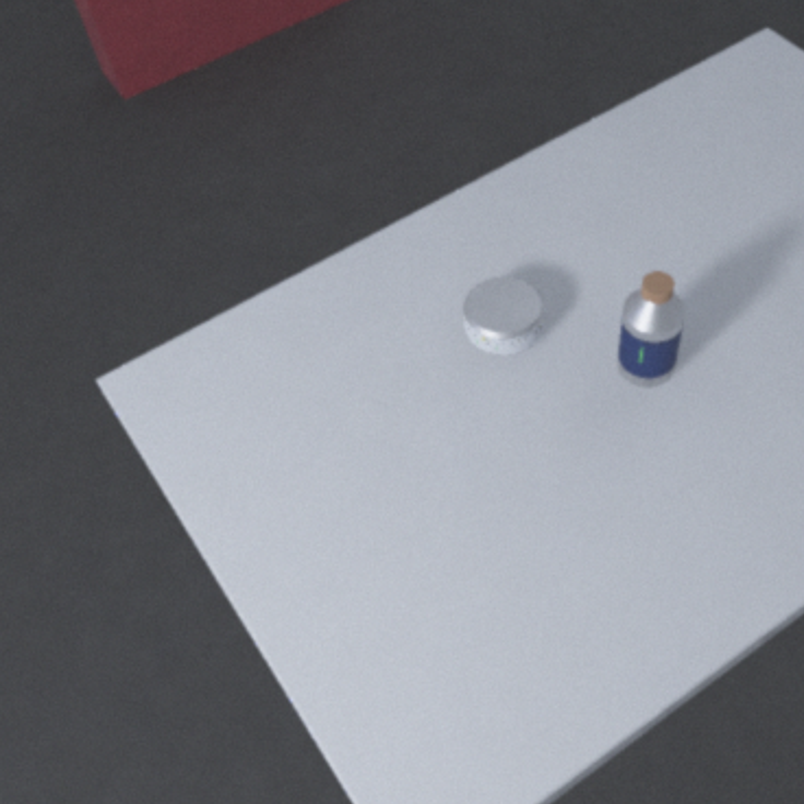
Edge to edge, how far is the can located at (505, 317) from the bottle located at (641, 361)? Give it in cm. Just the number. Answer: 8.2
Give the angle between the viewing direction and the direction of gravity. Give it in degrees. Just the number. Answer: 36
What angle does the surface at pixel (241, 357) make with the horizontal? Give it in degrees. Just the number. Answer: 0
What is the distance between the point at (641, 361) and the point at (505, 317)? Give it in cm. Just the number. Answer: 14.7
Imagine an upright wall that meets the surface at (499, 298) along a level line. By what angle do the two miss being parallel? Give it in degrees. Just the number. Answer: 90
